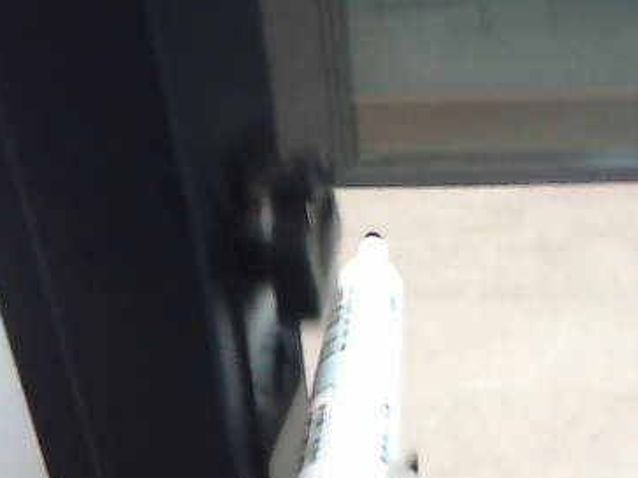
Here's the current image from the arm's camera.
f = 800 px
Pixel <401, 243> sits 78.7 inches from the camera.
The pen at pixel <347, 401> sits 5.1 inches from the camera.
Measured from the camera, the closer of pixel <463, 46> and pixel <21, 146> is pixel <21, 146>.
As for pixel <243, 468> and pixel <456, 83>, the farther away is pixel <456, 83>.
From pixel <463, 46> to the pen at pixel <347, 401> it is 79.0 inches.
